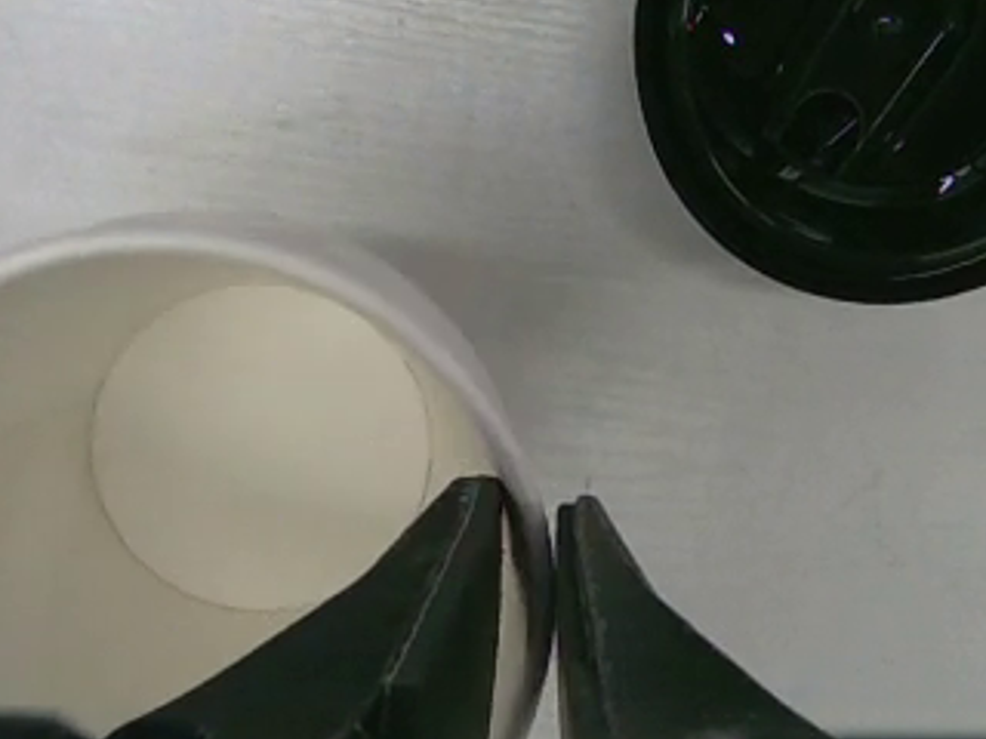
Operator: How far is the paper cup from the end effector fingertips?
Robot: 9.2 cm.
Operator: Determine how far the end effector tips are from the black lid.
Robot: 11.8 cm.
